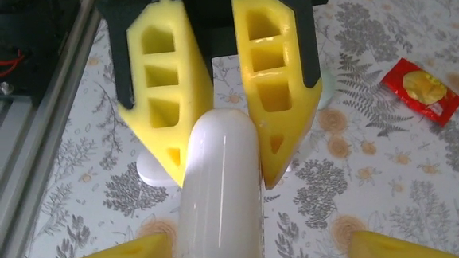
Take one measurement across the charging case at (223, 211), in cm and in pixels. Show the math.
Real span: about 2.1 cm
Endpoints: (179, 211), (261, 211)
Span in the image = 261 - 179 = 82 px
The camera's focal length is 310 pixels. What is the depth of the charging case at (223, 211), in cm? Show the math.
Depth = focal length * real span / span in the image = 310 * 2.1 / 82 = 7.9 cm
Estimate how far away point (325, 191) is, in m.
0.348
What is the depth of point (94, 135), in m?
0.349
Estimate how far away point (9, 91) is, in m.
0.353
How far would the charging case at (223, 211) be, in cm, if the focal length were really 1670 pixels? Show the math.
Depth = focal length * real span / span in the image = 1670 * 2.1 / 82 = 42.8 cm
